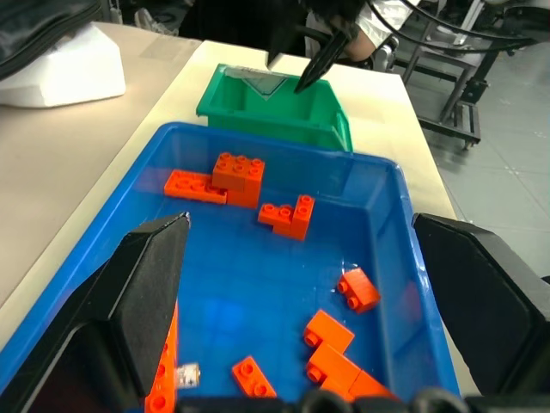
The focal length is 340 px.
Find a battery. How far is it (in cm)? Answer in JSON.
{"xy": [186, 373], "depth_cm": 20.3}
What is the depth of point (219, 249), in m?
0.29
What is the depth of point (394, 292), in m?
0.25
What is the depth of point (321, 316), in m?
0.24
